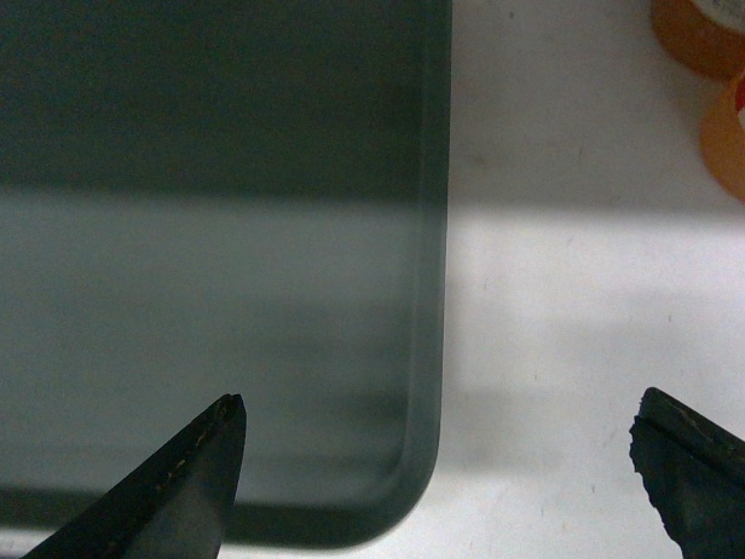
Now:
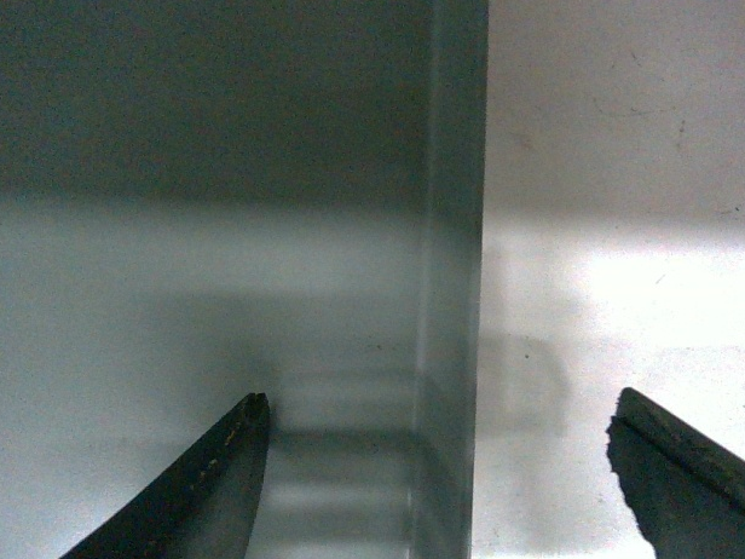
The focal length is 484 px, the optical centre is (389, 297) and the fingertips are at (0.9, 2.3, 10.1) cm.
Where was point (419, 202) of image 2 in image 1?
[413, 201]
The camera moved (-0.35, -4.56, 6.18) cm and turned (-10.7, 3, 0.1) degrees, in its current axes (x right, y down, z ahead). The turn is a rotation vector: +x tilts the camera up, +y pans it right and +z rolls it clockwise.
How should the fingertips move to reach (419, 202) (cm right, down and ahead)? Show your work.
In image 1: (413, 201)
Lens distortion: small
Corrected for the turn = (413, 201) rotated by (10.7, -3, -0.1) degrees = (388, 102)
Parallax in y = 102 − 202 = -100 px
Pixels from centre = 102 − 297 = -195 px
Depth = (focal length × move down − pixels from centre × move ahead) ÷ parallax = (484 × (-4.56) − (-195) × 6.18) ÷ (-100) = (-2207.04 − (-1205.1)) ÷ (-100) = -1001.94 ÷ (-100) = 10.0 cm
Right of the camera = (x − centre x) × depth ÷ focal length = (419 − 389) × 10.0 ÷ 484 = 0.6 cm
Down from the camera = (y − centre y) × depth ÷ focal length = (202 − 297) × 10.0 ÷ 484 = -2.0 cm
From the fingertips = (right, down, depth) − fingertips = (0.6, -2.0, 10.0) − (0.9, 2.3, 10.1) = (-0.3, -4.3, -0.1) cm
Between the fingers? no
